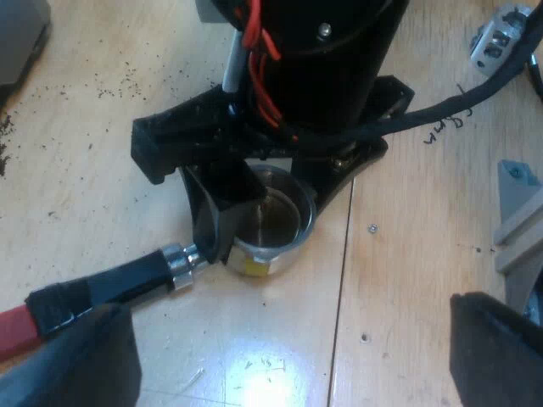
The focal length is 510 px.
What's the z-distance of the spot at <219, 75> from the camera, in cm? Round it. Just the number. 38
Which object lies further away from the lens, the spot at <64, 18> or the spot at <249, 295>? spot at <64, 18>
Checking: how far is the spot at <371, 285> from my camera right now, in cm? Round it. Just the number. 31
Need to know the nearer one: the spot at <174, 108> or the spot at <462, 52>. spot at <174, 108>
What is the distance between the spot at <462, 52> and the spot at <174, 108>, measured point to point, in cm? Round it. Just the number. 28
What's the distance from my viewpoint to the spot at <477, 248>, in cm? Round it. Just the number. 33
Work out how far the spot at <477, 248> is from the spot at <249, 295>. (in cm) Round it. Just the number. 15
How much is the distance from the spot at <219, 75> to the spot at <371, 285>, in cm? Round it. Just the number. 19
